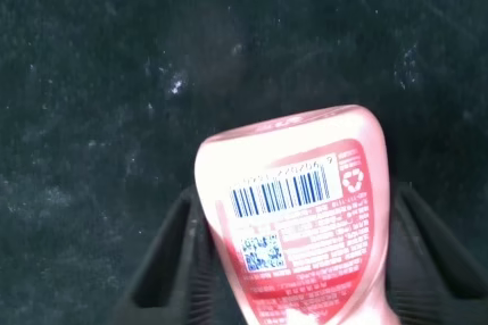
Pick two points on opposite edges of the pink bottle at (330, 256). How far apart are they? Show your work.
True size: about 4.4 cm
Endpoints: (227, 277), (387, 245)
Size in the image = sqrt((387 - 227)^2 + (277 - 245)^2) = 163 px
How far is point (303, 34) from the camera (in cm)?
10.6
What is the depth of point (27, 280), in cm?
12.8
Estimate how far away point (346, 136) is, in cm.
9.1
